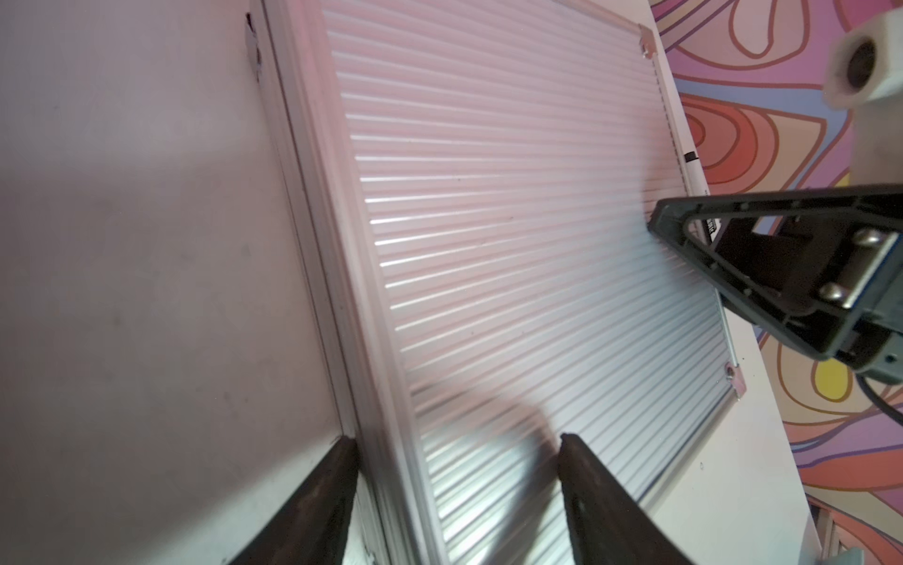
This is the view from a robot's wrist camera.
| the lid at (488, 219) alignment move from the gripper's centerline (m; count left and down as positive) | (-0.01, -0.06) |
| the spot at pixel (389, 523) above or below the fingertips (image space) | below |
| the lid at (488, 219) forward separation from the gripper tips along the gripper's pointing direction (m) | 0.03 |
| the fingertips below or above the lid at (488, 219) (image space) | below |
